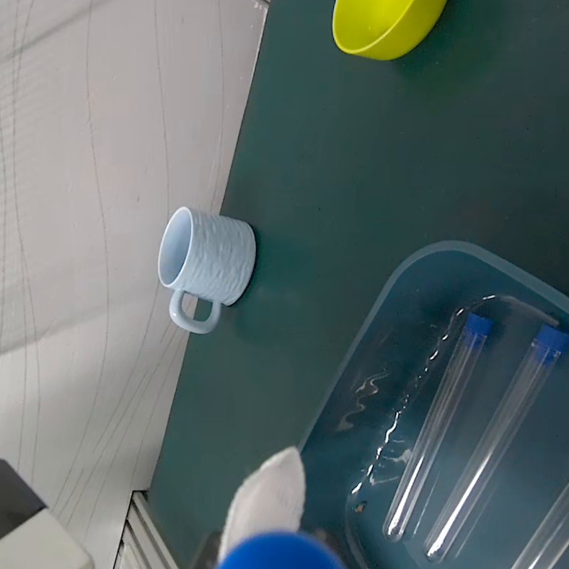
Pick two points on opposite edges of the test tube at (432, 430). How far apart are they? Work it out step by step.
Physical span: about 15.9 cm
Edges: (387, 538), (481, 317)
Span in the image = sqrt((481 - 387)^2 + (538 - 317)^2) = 240 px
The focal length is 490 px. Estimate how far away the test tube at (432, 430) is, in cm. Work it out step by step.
Depth = focal length * physical span / span in the image = 490 * 15.9 / 240 = 32.5 cm
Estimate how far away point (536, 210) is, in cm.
31.4
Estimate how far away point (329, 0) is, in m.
0.572
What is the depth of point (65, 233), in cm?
61.7
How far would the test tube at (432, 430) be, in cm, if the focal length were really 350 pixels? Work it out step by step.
Depth = focal length * physical span / span in the image = 350 * 15.9 / 240 = 23.2 cm
